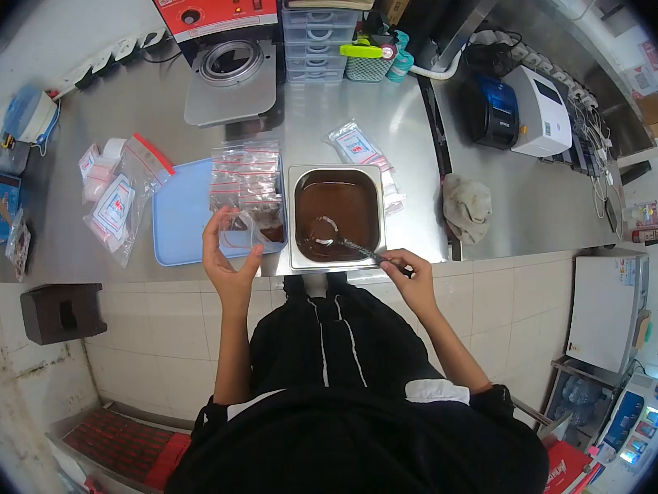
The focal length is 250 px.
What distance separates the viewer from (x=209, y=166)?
1.529 feet

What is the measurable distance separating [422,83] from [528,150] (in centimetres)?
33.7

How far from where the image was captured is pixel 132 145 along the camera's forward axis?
0.442m

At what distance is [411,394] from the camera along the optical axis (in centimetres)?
18.3

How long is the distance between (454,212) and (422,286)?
0.235 metres

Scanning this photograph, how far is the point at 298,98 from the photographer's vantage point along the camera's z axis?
61.4 centimetres

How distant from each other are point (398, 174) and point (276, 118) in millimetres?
573

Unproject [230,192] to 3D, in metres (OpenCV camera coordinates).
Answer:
(-0.192, -0.107, 0.458)

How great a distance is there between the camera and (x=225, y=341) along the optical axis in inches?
12.29

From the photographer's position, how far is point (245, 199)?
0.458 meters

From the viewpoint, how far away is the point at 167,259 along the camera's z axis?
46.4 centimetres

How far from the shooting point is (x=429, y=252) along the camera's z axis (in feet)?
3.646

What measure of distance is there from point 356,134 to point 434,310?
0.381m

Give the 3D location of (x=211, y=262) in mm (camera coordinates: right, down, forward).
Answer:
(-141, 18, 280)

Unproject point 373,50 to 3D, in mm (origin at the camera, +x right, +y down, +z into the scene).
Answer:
(88, -378, 372)

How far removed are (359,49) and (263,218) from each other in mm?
386

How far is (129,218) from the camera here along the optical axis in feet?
1.443
